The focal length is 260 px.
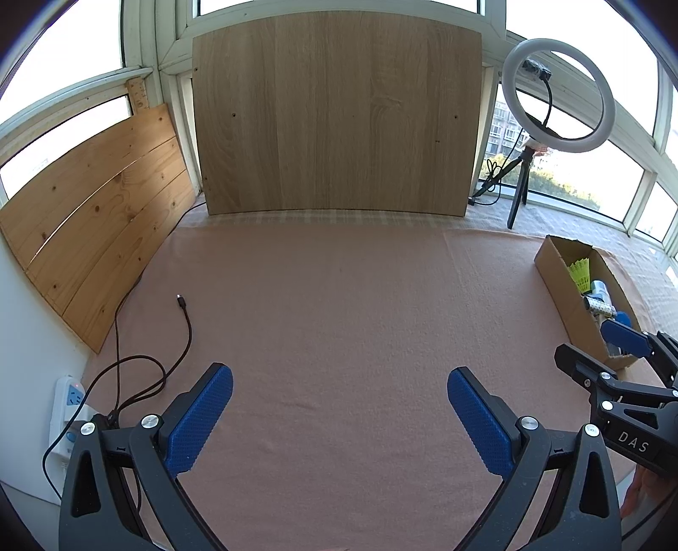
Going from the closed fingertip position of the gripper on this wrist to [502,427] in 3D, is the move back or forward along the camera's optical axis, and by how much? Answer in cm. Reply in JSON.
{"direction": "back", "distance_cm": 7.1}

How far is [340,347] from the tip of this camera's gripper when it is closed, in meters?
0.171

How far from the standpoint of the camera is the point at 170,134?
0.418 m

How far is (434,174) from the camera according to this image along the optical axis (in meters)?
0.447

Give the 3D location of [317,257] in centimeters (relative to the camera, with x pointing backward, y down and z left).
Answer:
(-40.4, -4.9, 3.6)

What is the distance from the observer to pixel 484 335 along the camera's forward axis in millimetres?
303

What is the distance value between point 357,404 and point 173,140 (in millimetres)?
634

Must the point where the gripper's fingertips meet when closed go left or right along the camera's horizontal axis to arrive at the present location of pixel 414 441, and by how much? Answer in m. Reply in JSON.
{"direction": "right", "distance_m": 0.074}

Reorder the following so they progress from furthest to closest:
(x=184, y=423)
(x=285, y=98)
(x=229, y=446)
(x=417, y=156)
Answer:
(x=417, y=156) > (x=285, y=98) > (x=229, y=446) > (x=184, y=423)

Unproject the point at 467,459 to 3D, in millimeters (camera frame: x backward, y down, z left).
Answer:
(-202, 175, -130)

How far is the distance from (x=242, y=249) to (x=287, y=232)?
8.5 centimetres

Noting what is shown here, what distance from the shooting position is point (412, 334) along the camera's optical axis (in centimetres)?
30.8

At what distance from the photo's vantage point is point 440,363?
281 mm

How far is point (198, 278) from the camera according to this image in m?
0.375

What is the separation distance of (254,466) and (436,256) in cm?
39.1

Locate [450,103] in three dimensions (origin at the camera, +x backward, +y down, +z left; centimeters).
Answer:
(-35.8, -33.9, -20.2)

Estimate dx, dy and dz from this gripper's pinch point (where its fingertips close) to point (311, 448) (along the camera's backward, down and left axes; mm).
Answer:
(-89, 122, 28)

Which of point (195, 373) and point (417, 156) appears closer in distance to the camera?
point (195, 373)

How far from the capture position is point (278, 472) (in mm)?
200

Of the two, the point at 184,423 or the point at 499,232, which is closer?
the point at 184,423

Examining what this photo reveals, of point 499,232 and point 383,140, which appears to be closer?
point 383,140

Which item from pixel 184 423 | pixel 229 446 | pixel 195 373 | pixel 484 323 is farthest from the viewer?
pixel 484 323

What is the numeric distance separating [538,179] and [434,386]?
0.721 metres

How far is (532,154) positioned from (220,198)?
27.51 inches

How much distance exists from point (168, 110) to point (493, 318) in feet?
2.463

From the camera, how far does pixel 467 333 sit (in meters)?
0.307

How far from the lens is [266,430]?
23.0 cm
